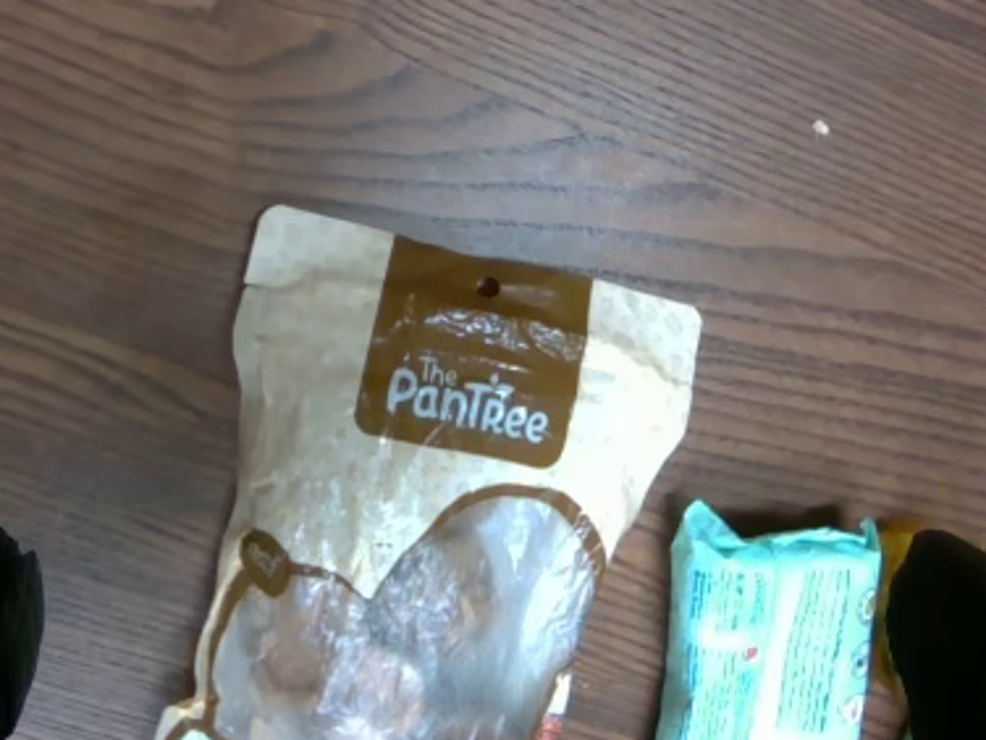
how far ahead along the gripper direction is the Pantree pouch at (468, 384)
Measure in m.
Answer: Looks like 0.157 m.
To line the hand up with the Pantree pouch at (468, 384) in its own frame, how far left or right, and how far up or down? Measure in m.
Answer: It's 0.010 m right and 0.077 m down.
